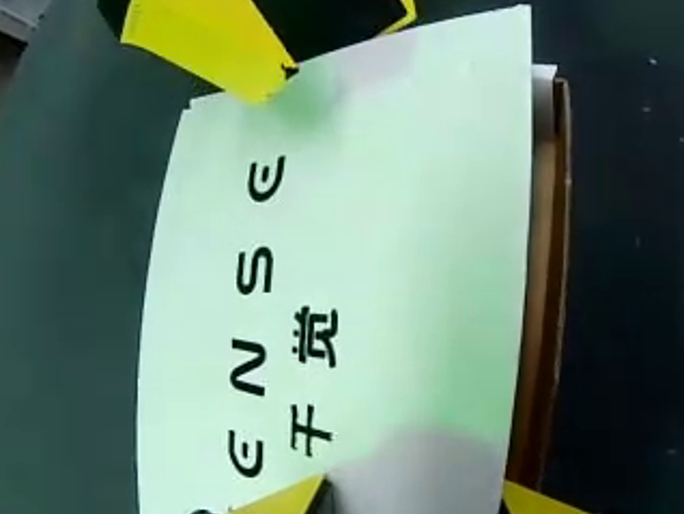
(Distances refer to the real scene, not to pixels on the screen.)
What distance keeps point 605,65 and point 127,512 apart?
31.5 cm

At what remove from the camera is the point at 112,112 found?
0.271 m

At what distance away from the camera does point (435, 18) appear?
17.6 centimetres

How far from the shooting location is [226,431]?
12.2 centimetres

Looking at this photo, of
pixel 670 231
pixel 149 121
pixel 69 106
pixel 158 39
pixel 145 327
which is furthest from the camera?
pixel 69 106

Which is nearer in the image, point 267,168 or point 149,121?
point 267,168

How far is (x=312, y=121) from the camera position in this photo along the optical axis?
0.135 m

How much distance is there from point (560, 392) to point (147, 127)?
25.1cm

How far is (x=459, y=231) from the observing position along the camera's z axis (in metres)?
0.091

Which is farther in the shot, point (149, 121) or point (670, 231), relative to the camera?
point (149, 121)

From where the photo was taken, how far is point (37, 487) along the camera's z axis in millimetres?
259

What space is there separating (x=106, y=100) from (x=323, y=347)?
0.276 meters

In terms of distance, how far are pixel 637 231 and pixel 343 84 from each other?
0.348 ft

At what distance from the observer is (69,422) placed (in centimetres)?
24.0

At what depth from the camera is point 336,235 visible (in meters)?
0.110

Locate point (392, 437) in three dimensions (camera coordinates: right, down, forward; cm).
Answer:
(1.0, 3.9, 9.3)

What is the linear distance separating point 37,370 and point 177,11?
294 millimetres

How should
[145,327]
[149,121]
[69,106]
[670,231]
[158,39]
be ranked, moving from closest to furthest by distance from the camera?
[158,39]
[670,231]
[145,327]
[149,121]
[69,106]

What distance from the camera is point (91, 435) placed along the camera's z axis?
8.95 inches

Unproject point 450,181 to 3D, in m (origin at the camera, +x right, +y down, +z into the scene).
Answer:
(0.025, -0.018, 0.105)

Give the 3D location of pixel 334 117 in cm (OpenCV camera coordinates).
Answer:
(-0.3, -4.1, 13.0)

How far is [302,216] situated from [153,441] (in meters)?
0.101
